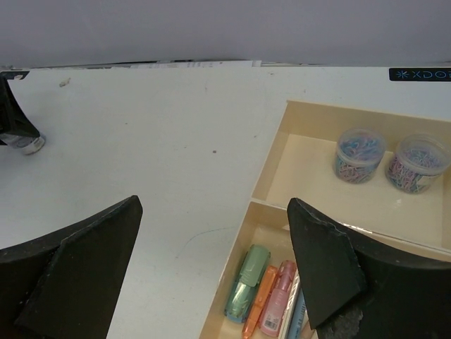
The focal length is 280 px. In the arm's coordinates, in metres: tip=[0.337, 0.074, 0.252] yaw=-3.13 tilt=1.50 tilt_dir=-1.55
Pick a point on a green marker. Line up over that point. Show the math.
Green marker: pixel (246, 282)
Going straight down, the gripper lands at: (257, 290)
Error right in the image ≈ -0.012 m
Error up in the image ≈ 0.007 m
Image right, in the arm's axes = (cos(yaw), sin(yaw)) = (cos(-3.13), sin(-3.13)) = (-1.000, -0.012)
Image up, in the arm's axes = (-sin(yaw), cos(yaw)) = (0.012, -1.000)
Move = error right · image right + error up · image up = -0.012 · (-1.000, -0.012) + 0.007 · (0.012, -1.000) = (0.012, -0.007) m
Target = tip + move = (0.337, 0.074) + (0.012, -0.007) = (0.349, 0.067) m
Length of the move = √(0.012² + (-0.007)²) = 0.014 m
Lined up before the move (within 0.02 m)? 0.014 < 0.02, so yes
